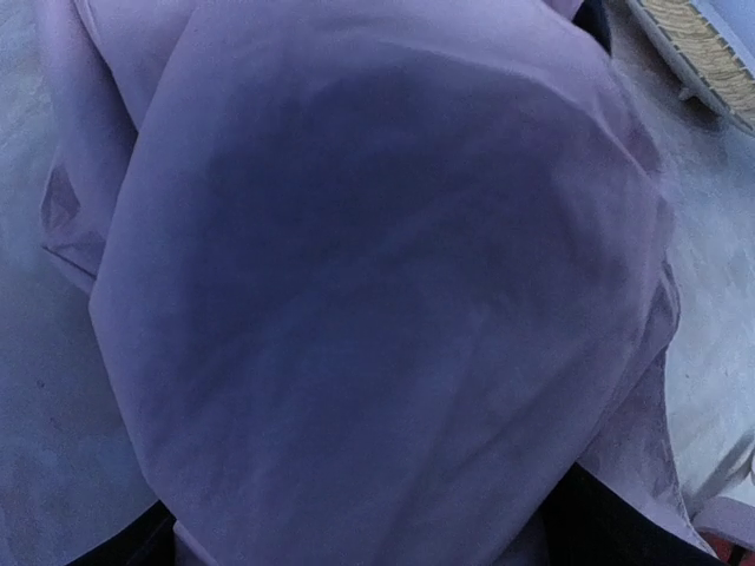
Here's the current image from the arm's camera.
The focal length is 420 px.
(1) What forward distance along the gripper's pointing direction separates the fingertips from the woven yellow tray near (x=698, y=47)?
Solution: about 25.4 centimetres
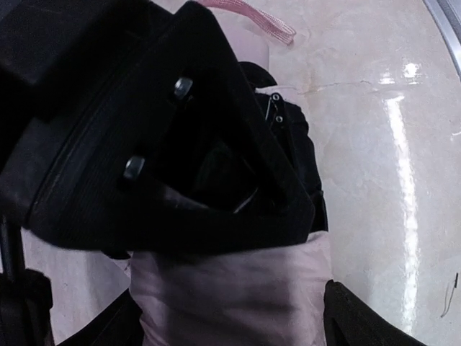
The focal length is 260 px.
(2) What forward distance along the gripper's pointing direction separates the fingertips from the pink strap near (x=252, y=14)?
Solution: about 10.7 centimetres
